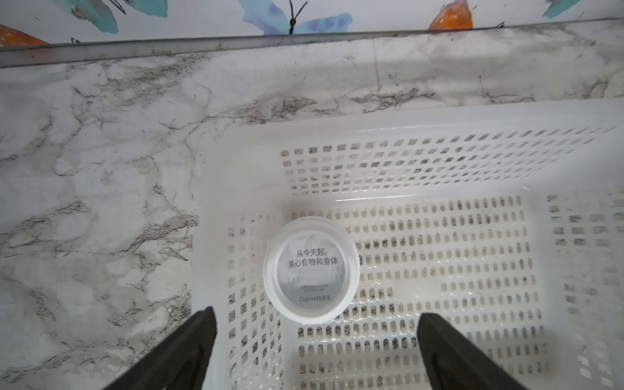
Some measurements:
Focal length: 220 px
closer one (the spot at (89,189), the spot at (239,235)): The spot at (239,235).
the spot at (239,235) to the spot at (168,288) straight line: 14.4 cm.
the spot at (323,55) to the spot at (89,189) straight line: 30.6 cm.
camera-to-spot at (168,288) distance: 23.2 cm.
estimated depth of the spot at (330,13): 26.0 cm.
the spot at (474,223) z-depth: 23.6 cm.
nearer item, the spot at (323,55) vs the spot at (396,376): The spot at (396,376).
